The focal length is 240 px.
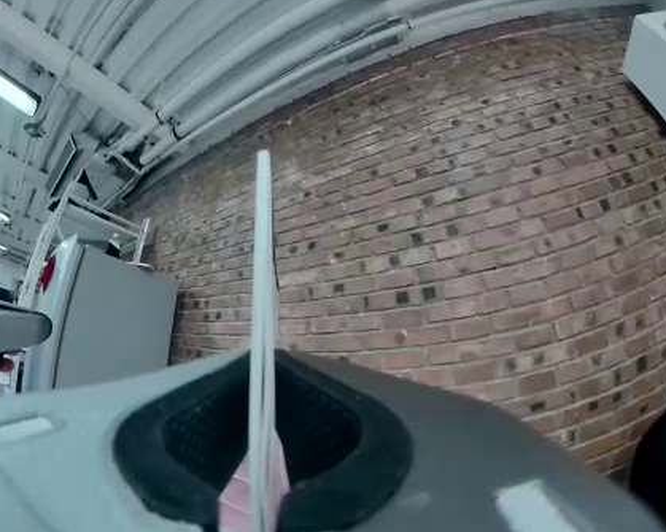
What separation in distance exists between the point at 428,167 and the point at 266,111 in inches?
43.68

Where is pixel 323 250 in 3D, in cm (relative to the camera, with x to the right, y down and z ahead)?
(-3.4, -5.8, 90.6)

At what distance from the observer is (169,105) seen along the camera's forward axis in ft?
3.436

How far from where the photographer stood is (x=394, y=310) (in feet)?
2.503

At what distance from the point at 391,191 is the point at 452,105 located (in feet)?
1.575

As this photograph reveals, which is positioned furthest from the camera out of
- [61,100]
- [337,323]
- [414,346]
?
[61,100]

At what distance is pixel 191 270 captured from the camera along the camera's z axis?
1145 mm

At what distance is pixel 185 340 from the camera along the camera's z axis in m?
1.020

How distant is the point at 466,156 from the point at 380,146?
333 millimetres

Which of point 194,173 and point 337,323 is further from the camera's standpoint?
point 194,173

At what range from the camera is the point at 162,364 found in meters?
0.906

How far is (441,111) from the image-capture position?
2.899ft

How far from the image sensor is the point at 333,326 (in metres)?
0.814

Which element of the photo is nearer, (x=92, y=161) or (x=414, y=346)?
(x=414, y=346)

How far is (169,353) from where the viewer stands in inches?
40.60

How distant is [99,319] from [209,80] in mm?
1337

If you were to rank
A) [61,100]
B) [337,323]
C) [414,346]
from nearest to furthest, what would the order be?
[414,346] → [337,323] → [61,100]

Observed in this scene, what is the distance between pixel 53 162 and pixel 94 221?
1.917m

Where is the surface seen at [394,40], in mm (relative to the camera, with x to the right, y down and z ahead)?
(428, -1213, 1035)

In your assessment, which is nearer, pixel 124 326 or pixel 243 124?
pixel 124 326

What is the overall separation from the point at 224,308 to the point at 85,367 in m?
0.619

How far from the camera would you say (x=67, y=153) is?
3.840 ft

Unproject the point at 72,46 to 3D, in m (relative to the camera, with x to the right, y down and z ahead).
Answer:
(-1.724, -1.542, 0.609)
